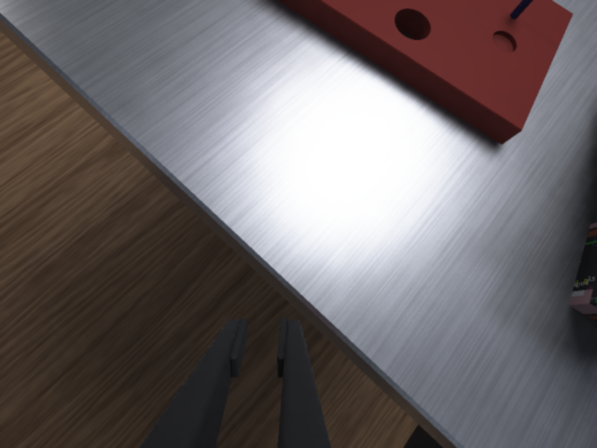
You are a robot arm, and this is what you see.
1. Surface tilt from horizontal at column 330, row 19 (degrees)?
90
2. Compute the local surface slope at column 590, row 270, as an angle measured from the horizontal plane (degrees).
90
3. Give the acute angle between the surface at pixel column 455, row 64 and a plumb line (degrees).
90
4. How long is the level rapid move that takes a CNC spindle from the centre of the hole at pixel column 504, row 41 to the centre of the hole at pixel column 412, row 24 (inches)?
2.3
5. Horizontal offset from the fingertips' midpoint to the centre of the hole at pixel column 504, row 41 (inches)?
8.4
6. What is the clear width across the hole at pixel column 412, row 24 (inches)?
0.9
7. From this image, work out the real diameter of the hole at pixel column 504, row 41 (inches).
0.6
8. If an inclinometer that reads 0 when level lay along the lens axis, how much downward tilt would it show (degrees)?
71
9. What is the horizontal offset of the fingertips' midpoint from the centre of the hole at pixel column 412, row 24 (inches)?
7.2
